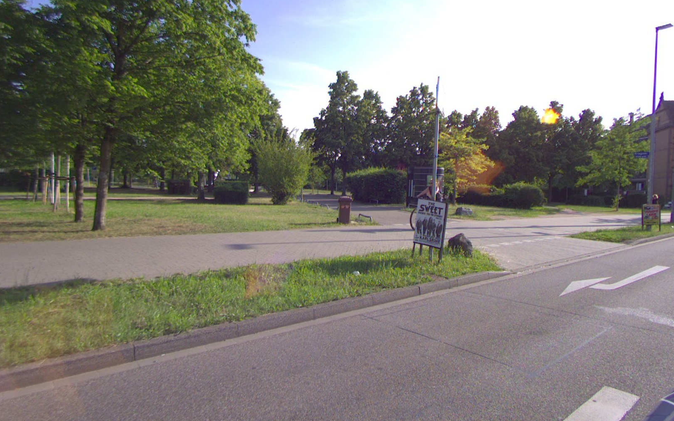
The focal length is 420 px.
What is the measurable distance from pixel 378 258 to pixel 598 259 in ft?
19.1

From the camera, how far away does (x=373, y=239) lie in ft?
34.8

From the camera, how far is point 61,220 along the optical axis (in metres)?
12.9

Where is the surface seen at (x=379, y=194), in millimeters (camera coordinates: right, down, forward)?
(3167, -1181, 31073)

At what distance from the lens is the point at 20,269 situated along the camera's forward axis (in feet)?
17.6

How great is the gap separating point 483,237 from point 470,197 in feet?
101

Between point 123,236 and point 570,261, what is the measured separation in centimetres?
999

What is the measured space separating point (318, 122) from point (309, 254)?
40.4m

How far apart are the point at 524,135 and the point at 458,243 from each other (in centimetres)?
4702

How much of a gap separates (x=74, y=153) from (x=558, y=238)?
49.6 ft

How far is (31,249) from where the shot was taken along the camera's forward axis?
7288 mm

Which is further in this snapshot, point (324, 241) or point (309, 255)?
point (324, 241)

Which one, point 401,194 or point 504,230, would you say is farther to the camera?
point 401,194

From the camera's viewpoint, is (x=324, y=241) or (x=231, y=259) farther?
(x=324, y=241)

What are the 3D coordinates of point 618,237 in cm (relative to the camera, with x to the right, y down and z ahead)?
(986, 92, 1449)

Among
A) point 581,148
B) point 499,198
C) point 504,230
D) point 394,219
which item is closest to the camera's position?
point 504,230

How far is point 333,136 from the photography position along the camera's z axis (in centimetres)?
4677

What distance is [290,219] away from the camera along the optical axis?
14.7 metres

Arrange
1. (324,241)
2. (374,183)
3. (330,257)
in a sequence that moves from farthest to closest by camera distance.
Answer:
(374,183)
(324,241)
(330,257)

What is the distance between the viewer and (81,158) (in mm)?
12521

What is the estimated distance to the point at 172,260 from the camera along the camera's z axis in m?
7.05

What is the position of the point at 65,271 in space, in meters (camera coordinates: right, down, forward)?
(-3.80, 0.82, 5.87)

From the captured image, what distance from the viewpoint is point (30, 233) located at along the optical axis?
9.28 m
